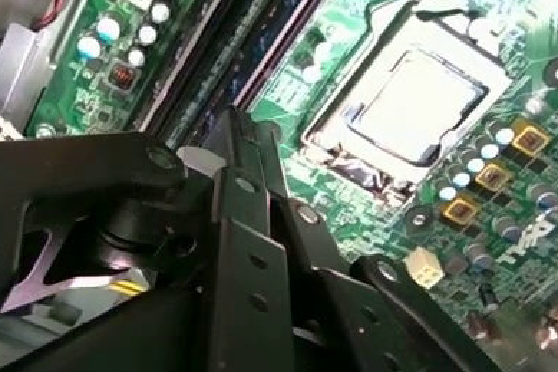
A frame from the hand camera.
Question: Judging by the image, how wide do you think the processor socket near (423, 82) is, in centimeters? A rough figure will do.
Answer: 5 cm

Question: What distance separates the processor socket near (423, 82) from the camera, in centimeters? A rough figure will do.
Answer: 20 cm

